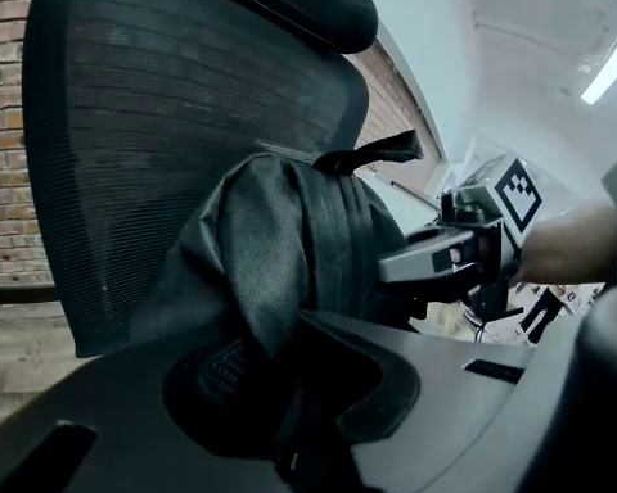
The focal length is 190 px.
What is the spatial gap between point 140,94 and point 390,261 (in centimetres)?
28.3

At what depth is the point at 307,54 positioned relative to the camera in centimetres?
21.0

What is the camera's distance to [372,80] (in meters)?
0.816

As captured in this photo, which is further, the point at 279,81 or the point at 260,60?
the point at 279,81

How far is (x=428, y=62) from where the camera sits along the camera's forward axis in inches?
32.54

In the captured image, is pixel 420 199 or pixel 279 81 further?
pixel 420 199

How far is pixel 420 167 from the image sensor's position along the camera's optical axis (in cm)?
231.0

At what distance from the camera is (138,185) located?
0.150 meters

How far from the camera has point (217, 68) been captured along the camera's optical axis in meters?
0.148

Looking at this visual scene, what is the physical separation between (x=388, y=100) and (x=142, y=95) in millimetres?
1389

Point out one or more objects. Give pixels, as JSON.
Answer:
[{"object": "bag", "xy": [282, 250]}]

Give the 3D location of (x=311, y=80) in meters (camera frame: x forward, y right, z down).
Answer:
(0.237, 0.013, -0.256)

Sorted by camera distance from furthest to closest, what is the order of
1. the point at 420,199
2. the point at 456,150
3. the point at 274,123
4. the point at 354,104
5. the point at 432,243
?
1. the point at 456,150
2. the point at 420,199
3. the point at 354,104
4. the point at 274,123
5. the point at 432,243

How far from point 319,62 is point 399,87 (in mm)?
1223

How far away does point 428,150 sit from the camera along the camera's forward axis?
2131mm

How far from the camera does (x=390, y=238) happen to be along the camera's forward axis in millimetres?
171

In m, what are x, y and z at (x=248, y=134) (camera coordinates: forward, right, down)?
(0.216, -0.075, -0.145)

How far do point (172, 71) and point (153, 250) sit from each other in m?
0.205
